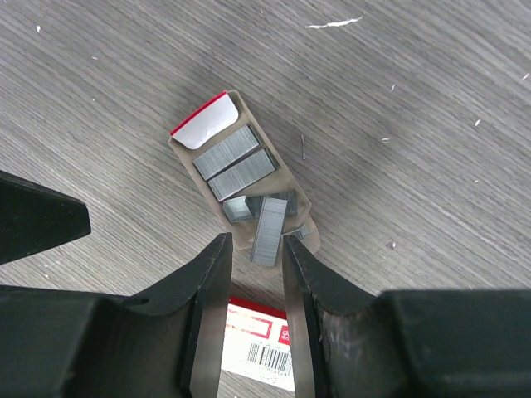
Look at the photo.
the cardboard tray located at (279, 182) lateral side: right
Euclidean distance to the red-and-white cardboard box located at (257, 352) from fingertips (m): 0.064
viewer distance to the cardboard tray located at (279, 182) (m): 0.171
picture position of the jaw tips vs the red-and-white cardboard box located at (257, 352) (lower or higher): higher
